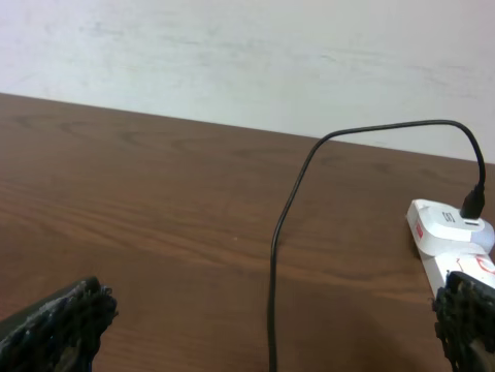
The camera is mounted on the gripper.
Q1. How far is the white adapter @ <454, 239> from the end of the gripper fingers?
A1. 11.3 inches

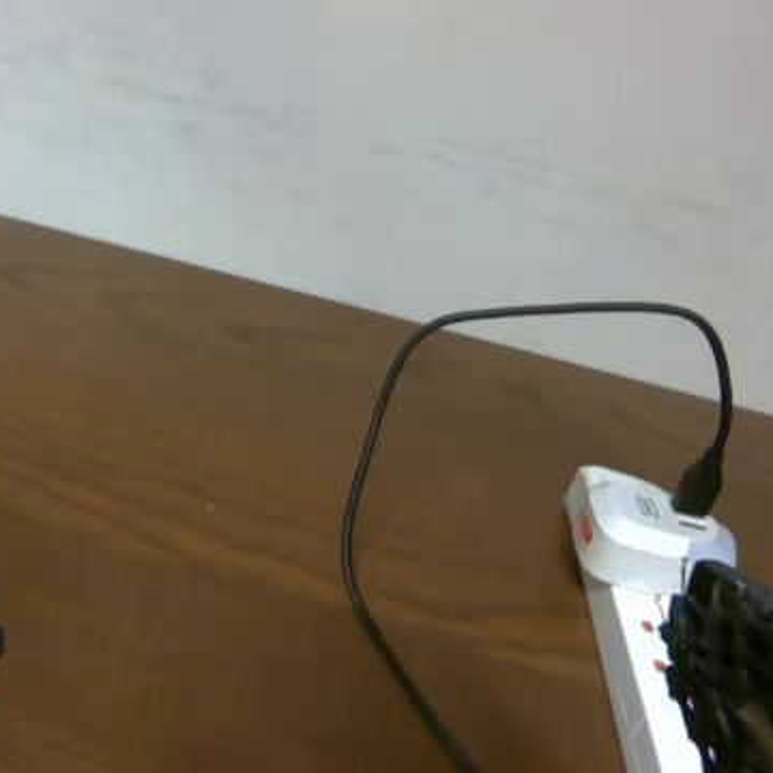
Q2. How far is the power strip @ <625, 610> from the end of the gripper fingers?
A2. 11.1 inches

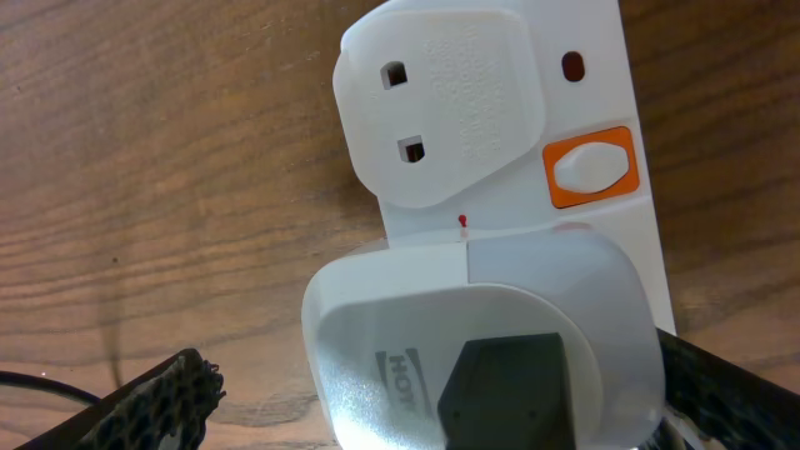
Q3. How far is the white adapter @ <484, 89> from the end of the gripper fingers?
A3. 2.7 inches

